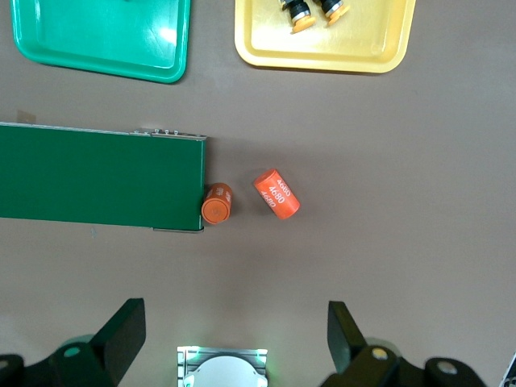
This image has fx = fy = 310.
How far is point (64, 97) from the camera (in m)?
0.51
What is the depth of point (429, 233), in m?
0.61
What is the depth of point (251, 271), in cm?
62.3
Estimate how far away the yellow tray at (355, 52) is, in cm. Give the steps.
Physical size ≈ 26.9 cm
Edge pixels: (235, 36), (409, 36)
Apparent size = 409 − 235 = 174 px
Depth = focal length × physical size ÷ apparent size = 310 × 26.9 ÷ 174 = 47.9 cm
